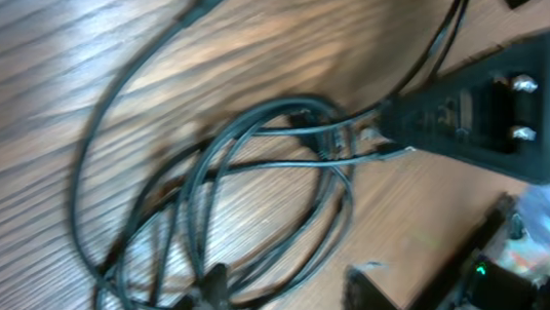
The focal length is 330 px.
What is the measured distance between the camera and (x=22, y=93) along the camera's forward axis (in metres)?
0.131

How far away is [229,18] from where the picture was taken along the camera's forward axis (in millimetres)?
171

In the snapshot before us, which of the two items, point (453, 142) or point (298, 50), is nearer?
point (453, 142)

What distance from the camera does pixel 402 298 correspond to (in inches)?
14.76

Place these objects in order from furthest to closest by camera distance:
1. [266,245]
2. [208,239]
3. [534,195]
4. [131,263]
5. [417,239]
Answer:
[534,195] > [417,239] > [266,245] > [208,239] > [131,263]

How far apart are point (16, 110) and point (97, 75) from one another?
0.032 metres

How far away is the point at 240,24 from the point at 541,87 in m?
0.141

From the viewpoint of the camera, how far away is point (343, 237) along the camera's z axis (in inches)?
10.86

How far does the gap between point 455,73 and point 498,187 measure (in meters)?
0.397

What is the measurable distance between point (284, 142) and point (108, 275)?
0.397 ft

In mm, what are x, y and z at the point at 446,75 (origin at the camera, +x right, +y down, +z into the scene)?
(84, -39, 160)

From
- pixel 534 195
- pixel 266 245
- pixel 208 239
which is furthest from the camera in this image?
pixel 534 195

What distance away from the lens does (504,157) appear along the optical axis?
0.146 metres

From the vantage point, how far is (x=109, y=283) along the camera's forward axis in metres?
0.168

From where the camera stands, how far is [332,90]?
8.85 inches

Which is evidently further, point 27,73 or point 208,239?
point 208,239

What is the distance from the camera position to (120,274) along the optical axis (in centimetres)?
16.8

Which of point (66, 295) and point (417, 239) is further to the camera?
point (417, 239)

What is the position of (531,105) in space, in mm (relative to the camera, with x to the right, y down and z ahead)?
(112, -22, 139)

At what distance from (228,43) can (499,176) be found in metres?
0.450

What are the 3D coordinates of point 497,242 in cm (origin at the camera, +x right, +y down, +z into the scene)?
(30.8, 12.2, 44.1)

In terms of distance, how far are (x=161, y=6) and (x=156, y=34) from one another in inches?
0.48

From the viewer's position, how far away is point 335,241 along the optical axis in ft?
0.889
